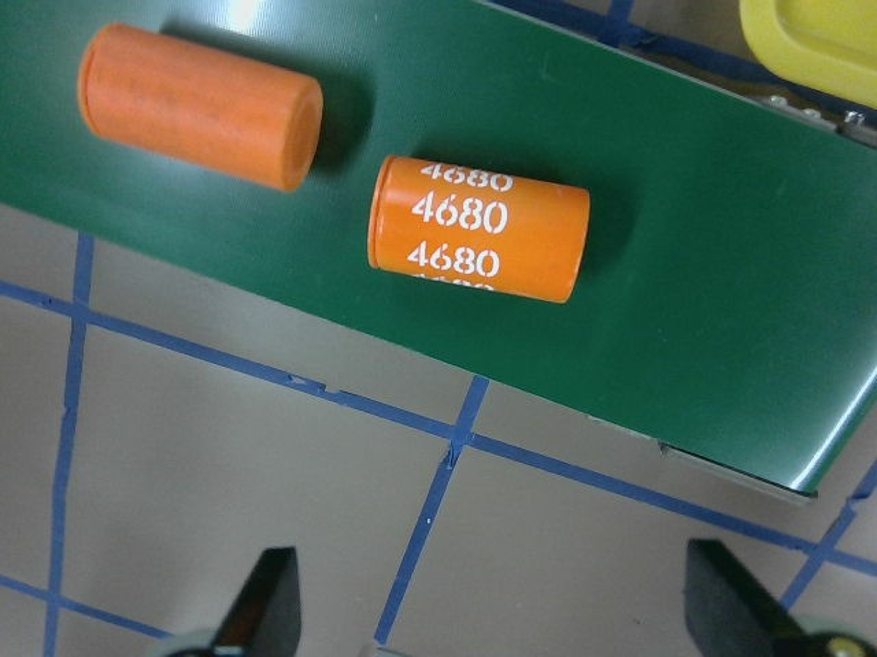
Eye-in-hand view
[request] How wide is the orange cylinder located at (211,108) where the fingers would close on it in cm? Round it.
[reply] The orange cylinder located at (211,108) is roughly 4 cm across.
